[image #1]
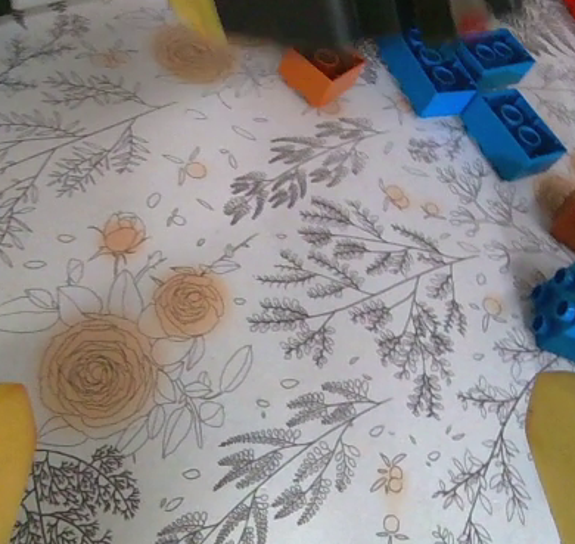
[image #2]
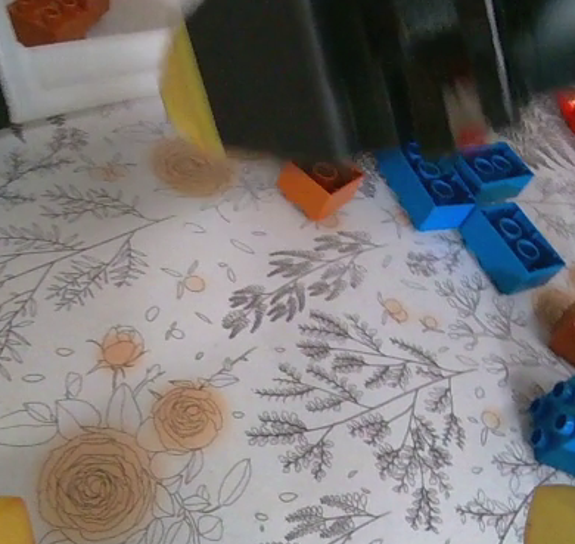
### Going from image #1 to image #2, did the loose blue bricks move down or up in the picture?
down

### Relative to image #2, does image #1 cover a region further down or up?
down

